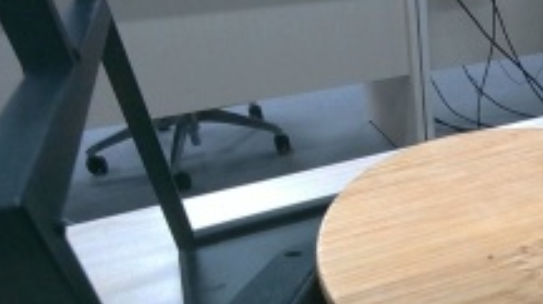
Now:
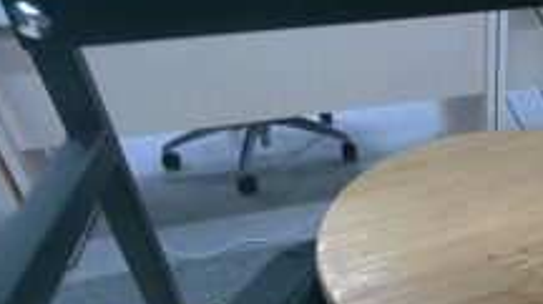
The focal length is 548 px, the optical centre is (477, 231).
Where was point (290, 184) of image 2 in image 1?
[225, 178]
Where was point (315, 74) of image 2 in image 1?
[241, 62]
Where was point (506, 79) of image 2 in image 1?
[429, 58]
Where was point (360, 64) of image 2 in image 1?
[286, 50]
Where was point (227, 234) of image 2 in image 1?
hidden
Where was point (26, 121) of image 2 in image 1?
out of view
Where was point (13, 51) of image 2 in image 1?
out of view
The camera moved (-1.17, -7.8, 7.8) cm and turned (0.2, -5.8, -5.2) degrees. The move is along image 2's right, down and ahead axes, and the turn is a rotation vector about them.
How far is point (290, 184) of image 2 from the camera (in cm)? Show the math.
Match in image 1: (225, 178)
Lens distortion: small
Corrected for the turn = (225, 178) rotated by (-0.2, 5.8, 5.2) degrees = (295, 163)
Parallax in y = 163 - 184 = -21 px
Pixels from centre = 163 - 231 = -68 px
Depth = (focal length · move down - pixels from centre · move ahead) / parallax = (548 · (-7.8) - (-68) · 7.8) / (-21) = (-4274.4 - (-530.4)) / (-21) = -3744 / (-21) = 178.3 cm
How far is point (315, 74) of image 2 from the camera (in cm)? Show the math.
Match in image 1: (241, 62)
Lens distortion: small
Corrected for the turn = (241, 62) rotated by (-0.2, 5.8, 5.2) degrees = (320, 53)
Parallax in y = 53 - 74 = -21 px
Pixels from centre = 53 - 231 = -178 px
Depth = (focal length · move down - pixels from centre · move ahead) / parallax = (548 · (-7.8) - (-178) · 7.8) / (-21) = (-4274.4 - (-1388.4)) / (-21) = -2886 / (-21) = 137.4 cm
